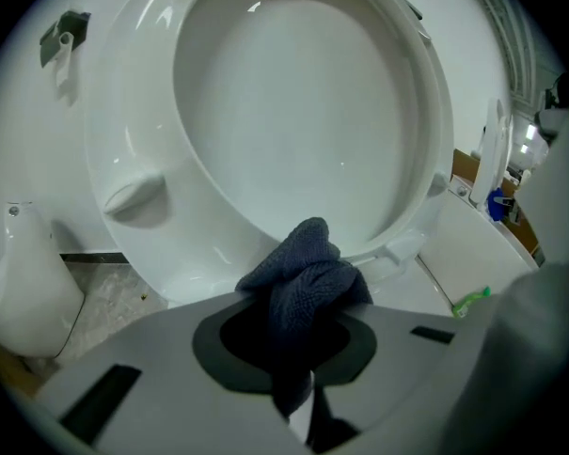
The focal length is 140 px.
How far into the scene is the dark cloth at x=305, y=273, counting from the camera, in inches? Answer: Roughly 3.3 inches.
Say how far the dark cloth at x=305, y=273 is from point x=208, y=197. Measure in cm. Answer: I'd say 10.0 centimetres.
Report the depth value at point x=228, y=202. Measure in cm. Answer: The camera is 12.2 centimetres from point x=228, y=202.
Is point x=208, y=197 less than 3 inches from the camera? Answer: No.
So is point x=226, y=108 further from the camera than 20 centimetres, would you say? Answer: No.
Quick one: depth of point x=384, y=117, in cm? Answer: I'd say 11.1 centimetres.
